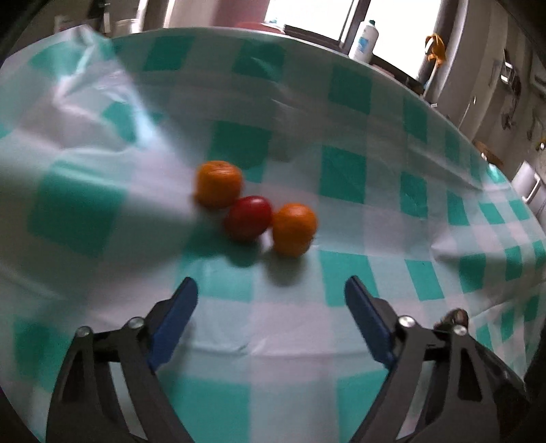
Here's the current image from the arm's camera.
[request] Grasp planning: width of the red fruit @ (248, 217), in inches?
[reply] 1.6 inches.
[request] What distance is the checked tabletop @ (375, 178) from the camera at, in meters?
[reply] 0.220 meters.
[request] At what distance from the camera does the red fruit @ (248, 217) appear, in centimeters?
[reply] 15.6 centimeters.
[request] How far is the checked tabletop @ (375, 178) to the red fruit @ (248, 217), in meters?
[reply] 0.159 meters.
